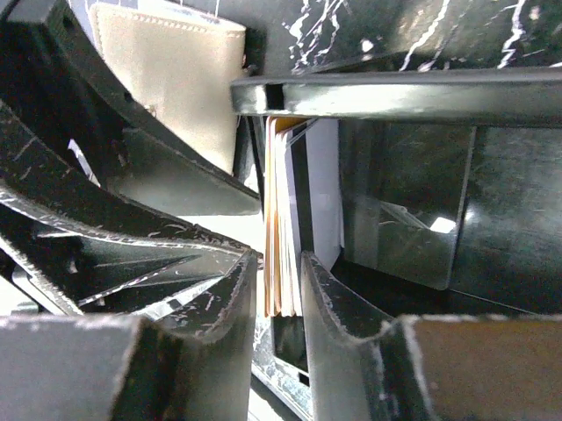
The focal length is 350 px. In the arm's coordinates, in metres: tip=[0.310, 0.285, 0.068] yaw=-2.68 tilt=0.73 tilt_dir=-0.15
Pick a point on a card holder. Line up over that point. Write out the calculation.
Card holder: at (176, 60)
Where the gripper would land: (280, 258)
Gap right in the picture ≈ -0.084 m
Gap up in the picture ≈ 0.075 m
Picture right, in the arm's axes = (cos(yaw), sin(yaw)) = (cos(-2.68), sin(-2.68)) = (-0.895, -0.445)
Picture up, in the arm's axes = (-sin(yaw), cos(yaw)) = (0.445, -0.895)
Move = gap right · picture right + gap up · picture up = -0.084 · (-0.895, -0.445) + 0.075 · (0.445, -0.895) = (0.109, -0.030) m
Target = tip + move = (0.310, 0.285) + (0.109, -0.030) = (0.419, 0.255) m
Length of the move = √(0.109² + (-0.030)²) = 0.113 m
Lined up to begin with (within 0.02 m)? 0.113 ≥ 0.02, so no
